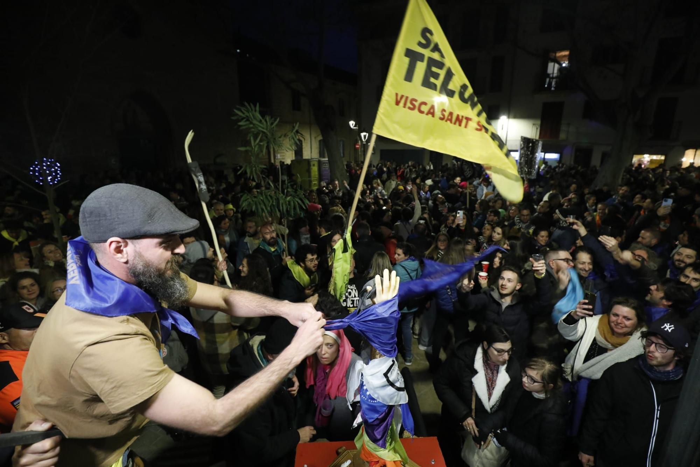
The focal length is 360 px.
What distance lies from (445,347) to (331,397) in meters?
2.81

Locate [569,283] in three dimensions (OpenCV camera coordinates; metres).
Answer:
(2.47, 0.56, 4.03)

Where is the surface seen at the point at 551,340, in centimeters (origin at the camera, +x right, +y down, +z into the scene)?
(223, 119, 397)

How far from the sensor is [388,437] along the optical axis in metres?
2.01

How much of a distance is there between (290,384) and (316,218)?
4.89 metres

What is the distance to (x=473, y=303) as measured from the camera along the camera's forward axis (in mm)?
4023

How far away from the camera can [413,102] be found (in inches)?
118

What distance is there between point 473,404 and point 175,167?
61.9 ft

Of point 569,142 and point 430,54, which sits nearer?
point 430,54

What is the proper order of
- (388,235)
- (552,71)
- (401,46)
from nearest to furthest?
(401,46) → (388,235) → (552,71)

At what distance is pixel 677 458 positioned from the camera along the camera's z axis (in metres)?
1.56

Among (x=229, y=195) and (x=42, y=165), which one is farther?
(x=229, y=195)

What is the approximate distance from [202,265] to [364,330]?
276cm

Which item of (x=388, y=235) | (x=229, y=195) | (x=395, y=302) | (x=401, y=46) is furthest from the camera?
(x=229, y=195)

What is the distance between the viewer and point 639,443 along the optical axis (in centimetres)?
264

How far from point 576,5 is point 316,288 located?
26.3 meters

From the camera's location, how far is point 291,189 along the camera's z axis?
6680 millimetres

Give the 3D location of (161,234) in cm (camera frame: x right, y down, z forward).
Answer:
(-83, 0, 157)

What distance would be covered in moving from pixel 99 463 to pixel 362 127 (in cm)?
3272

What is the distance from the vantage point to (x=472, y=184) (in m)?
13.0

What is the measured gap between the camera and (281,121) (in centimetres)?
2659

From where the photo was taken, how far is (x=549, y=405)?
2701 millimetres
